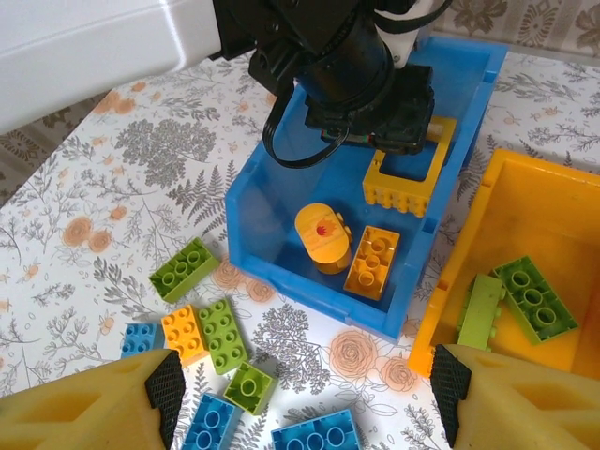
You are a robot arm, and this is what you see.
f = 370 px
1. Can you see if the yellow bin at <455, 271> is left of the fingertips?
no
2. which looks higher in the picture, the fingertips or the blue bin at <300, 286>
In the picture, the blue bin at <300, 286> appears higher than the fingertips.
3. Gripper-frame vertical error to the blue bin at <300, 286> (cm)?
The up/down move of the end effector in its own frame that lines it up with the blue bin at <300, 286> is 9.7 centimetres down.
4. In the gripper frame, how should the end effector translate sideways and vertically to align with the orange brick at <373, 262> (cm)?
Move 6.4 centimetres to the right and 9.7 centimetres down.
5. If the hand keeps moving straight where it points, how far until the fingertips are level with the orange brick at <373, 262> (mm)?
Still 211 millimetres.
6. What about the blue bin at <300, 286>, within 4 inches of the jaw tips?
no
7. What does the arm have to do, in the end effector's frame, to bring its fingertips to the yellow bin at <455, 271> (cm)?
In the tool frame, the offset from the fingertips to the yellow bin at <455, 271> is 10.5 centimetres to the right, 6.3 centimetres down and 14.3 centimetres forward.
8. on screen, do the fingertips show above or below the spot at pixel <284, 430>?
In the picture, the fingertips are above the spot at pixel <284, 430>.
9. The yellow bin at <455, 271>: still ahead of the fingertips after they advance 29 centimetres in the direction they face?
no
